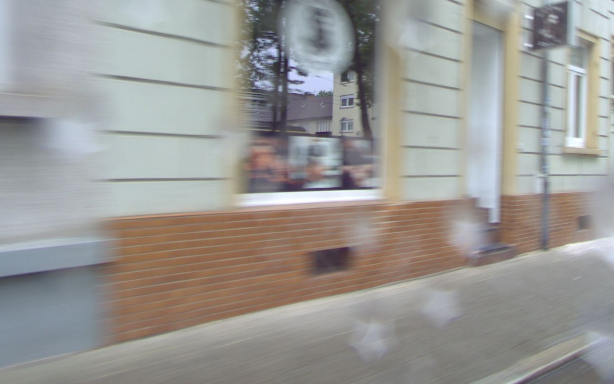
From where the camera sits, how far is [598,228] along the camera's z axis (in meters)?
8.34

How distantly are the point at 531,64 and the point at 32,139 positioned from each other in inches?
253

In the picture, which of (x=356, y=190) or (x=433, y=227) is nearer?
(x=356, y=190)

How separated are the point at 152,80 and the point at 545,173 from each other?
5852mm

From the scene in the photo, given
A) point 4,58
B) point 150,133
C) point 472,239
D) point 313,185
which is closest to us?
point 4,58

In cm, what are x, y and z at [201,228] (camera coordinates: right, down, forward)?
(-81, 27, 396)

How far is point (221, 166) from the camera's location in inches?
164

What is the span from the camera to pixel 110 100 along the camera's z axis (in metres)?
3.60

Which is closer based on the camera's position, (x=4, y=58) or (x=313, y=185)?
(x=4, y=58)

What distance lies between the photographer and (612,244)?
796 centimetres

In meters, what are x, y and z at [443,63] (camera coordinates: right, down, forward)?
(1.67, -1.50, 5.76)

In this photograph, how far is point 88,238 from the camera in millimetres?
3471

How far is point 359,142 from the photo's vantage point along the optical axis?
5.25 m

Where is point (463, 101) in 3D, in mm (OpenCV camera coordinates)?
(2385, -1323, 7201)

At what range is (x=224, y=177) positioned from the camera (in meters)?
4.16

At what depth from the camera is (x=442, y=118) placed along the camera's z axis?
5.80 metres

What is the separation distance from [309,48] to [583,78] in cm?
625

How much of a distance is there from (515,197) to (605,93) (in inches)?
144

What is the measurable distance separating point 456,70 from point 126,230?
421cm

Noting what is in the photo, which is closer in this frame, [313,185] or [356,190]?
[313,185]

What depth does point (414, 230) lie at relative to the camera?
5459 millimetres

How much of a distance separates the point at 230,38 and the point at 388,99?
2.06 metres

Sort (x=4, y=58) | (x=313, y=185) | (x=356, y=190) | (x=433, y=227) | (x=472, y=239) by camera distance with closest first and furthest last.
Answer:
1. (x=4, y=58)
2. (x=313, y=185)
3. (x=356, y=190)
4. (x=433, y=227)
5. (x=472, y=239)
